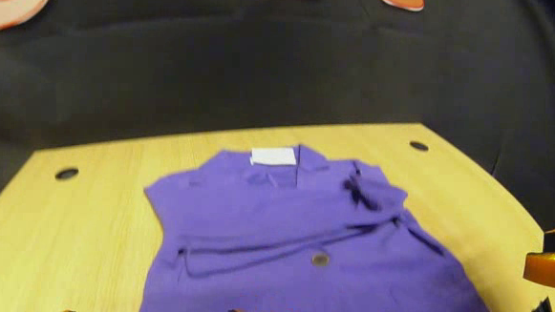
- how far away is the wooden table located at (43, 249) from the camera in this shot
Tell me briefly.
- The camera is 0.330 m from the wooden table located at (43, 249).
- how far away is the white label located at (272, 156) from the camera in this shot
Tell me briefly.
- The camera is 0.667 m from the white label located at (272, 156).
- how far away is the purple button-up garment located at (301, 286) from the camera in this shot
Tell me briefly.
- The camera is 0.337 m from the purple button-up garment located at (301, 286).
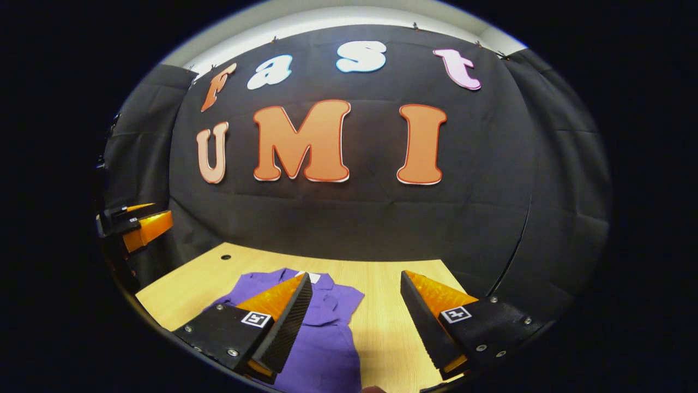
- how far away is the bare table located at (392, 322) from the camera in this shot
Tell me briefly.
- The camera is 0.344 m from the bare table located at (392, 322).
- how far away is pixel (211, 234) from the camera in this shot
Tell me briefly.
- The camera is 0.728 m from pixel (211, 234).
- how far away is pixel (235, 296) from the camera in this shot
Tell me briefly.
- The camera is 0.378 m from pixel (235, 296).
